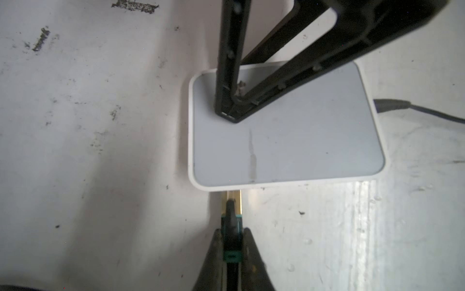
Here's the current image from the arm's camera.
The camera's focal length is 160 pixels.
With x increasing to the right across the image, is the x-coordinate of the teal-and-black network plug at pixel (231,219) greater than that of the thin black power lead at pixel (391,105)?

no

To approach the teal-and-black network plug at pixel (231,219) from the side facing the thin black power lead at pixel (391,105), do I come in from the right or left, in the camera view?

right

